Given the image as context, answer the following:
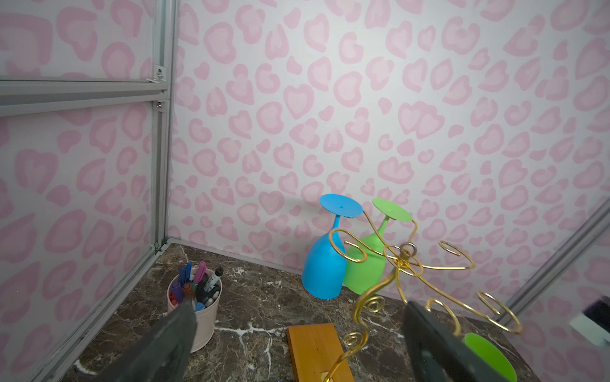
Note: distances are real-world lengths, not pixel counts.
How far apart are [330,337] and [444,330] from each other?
1.667ft

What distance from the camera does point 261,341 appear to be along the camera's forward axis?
470 mm

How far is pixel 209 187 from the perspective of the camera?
1.956 feet

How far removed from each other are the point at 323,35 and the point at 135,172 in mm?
510

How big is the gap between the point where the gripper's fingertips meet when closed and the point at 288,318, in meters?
0.50

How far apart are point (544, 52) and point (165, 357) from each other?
0.79m

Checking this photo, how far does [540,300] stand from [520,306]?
5.7 cm

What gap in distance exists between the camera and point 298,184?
1.950 feet

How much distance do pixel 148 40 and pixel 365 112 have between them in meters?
0.48

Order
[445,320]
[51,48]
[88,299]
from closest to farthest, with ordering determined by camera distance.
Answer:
1. [51,48]
2. [88,299]
3. [445,320]

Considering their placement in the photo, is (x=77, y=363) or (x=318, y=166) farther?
(x=318, y=166)

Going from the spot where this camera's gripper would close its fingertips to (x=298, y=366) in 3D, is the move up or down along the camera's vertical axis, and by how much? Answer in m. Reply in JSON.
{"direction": "down", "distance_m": 0.281}

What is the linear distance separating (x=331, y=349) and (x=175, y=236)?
0.53m

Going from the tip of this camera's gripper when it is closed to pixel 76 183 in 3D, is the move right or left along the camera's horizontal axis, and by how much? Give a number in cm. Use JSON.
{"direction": "left", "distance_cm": 36.8}

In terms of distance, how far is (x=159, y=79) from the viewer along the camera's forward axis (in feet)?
1.49

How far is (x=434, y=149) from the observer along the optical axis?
557 millimetres

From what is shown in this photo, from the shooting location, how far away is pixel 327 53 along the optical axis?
1.568 ft

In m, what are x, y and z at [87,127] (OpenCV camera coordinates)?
(-0.344, -0.097, 0.348)

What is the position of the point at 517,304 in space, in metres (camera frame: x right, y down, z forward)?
(0.750, 0.365, 0.727)

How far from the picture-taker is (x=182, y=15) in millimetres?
444

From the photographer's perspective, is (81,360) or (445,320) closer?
(81,360)

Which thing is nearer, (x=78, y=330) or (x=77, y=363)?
(x=77, y=363)

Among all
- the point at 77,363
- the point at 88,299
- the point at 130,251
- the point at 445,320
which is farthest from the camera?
the point at 445,320

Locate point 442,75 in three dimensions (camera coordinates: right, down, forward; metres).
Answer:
(0.337, -0.249, 0.496)

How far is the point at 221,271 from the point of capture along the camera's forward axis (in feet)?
1.35

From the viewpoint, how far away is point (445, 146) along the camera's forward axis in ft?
1.82

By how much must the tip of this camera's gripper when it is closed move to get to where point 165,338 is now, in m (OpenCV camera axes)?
(-0.045, -0.004, -0.024)
